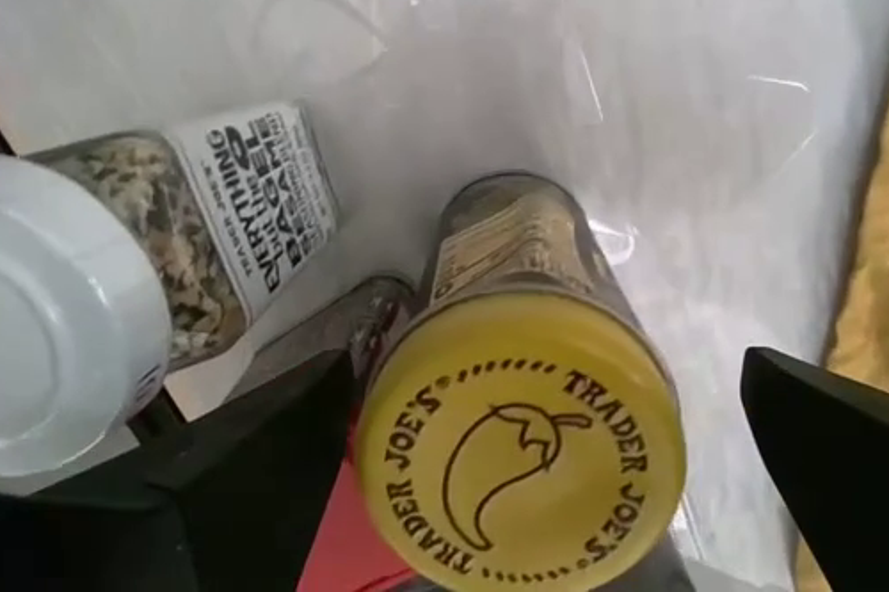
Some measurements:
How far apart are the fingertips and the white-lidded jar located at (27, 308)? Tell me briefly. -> I'd put it at 82 millimeters.
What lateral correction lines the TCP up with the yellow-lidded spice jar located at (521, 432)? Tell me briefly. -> Should be 7 millimeters left.
